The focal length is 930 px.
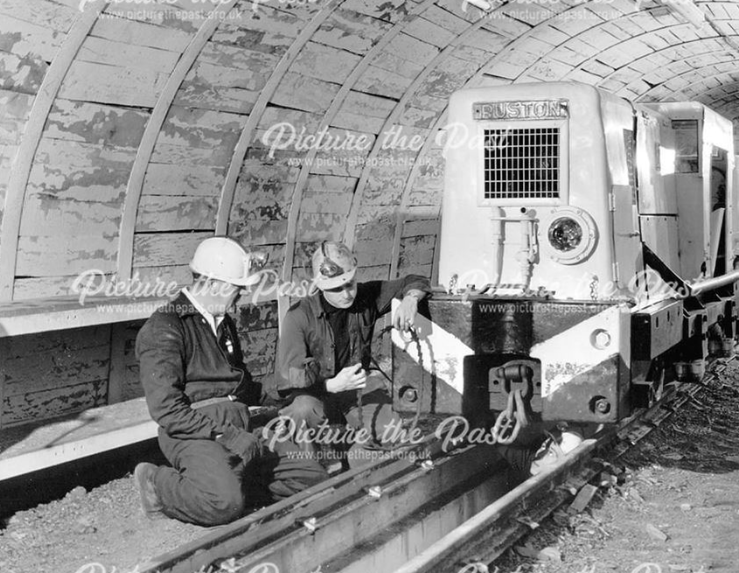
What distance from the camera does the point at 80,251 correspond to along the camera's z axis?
21.2 ft

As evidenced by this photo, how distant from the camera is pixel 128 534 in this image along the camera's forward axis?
5495 mm

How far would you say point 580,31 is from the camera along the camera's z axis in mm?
10385

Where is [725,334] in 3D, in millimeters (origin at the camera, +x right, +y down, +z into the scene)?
(3596, 486, 9290)

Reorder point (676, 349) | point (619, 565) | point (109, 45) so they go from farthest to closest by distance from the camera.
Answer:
point (676, 349), point (109, 45), point (619, 565)

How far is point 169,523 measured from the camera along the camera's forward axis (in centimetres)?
560

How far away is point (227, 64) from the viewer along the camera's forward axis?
272 inches

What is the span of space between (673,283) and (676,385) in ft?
6.39

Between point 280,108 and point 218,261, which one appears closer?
point 218,261

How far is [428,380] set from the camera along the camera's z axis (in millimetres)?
6079

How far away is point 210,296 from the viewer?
5.31m

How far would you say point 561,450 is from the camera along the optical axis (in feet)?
20.9

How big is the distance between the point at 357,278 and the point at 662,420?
3.53m

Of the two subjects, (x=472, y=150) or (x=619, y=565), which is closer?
(x=619, y=565)

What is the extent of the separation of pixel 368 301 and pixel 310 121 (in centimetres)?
260

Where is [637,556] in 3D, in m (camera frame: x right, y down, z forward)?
(1.43, 1.44, 4.90)

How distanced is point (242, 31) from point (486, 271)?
2485mm

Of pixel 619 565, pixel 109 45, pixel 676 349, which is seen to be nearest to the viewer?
pixel 619 565

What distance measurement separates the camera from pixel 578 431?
21.2 feet

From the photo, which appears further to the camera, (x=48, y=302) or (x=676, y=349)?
(x=676, y=349)

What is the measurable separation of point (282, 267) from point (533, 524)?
14.2 ft

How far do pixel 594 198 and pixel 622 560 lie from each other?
240 cm

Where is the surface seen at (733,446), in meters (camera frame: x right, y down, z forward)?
(2.87, 1.26, 7.24)
